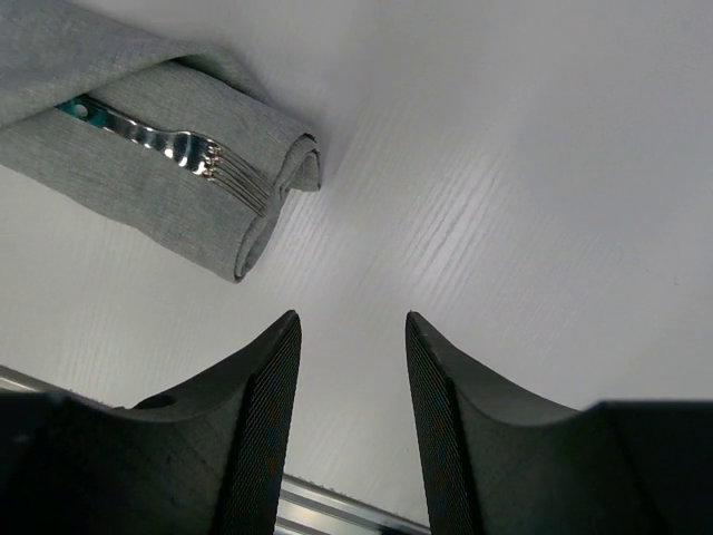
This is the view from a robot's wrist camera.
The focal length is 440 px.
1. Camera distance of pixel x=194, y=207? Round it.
About 26 centimeters from the camera.
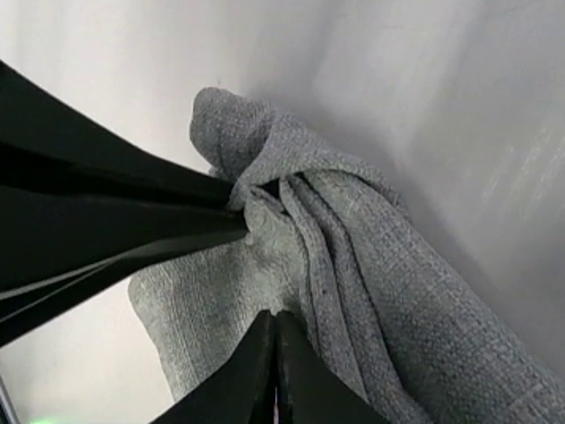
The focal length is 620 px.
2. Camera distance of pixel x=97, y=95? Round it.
About 25 centimeters from the camera.
